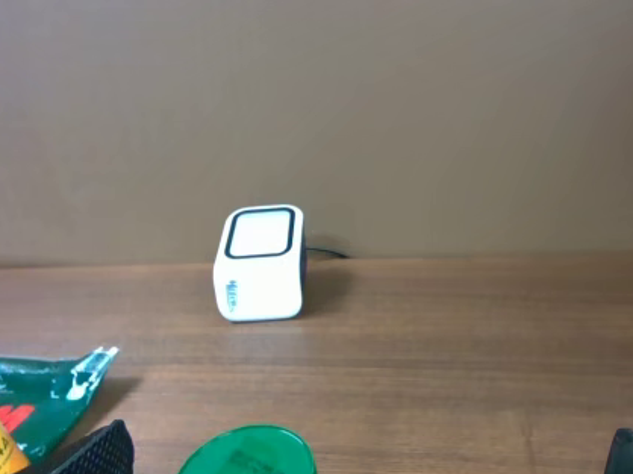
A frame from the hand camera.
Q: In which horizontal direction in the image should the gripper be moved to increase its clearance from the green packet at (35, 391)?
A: Right.
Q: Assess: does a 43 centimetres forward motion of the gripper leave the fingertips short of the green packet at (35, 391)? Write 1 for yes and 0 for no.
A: 0
